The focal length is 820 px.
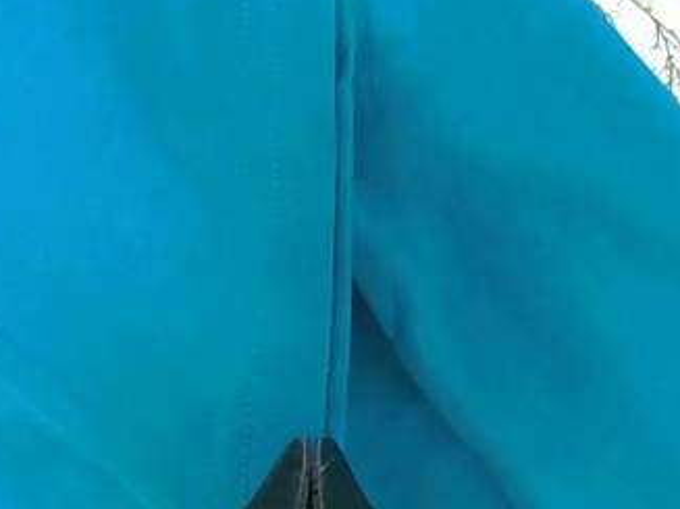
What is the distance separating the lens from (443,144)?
198 millimetres

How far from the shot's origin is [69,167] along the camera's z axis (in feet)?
0.68

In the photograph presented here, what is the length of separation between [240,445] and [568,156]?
10.3 centimetres

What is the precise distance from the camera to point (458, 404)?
197 mm

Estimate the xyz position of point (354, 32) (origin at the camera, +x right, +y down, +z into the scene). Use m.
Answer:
(0.003, -0.052, 0.200)

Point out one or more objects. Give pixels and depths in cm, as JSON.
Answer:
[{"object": "teal cloth", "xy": [69, 154], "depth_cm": 20.9}]

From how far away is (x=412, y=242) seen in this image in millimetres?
199

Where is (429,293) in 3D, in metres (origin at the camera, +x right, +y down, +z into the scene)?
(0.021, 0.010, 0.198)

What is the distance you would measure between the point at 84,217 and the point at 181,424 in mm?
58

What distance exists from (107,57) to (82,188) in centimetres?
3.3

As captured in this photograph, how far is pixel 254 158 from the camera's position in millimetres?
198

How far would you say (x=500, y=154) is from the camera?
196mm

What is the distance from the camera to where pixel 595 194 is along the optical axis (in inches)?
7.61

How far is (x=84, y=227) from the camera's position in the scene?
0.679 feet

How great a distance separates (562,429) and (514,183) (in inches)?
2.36
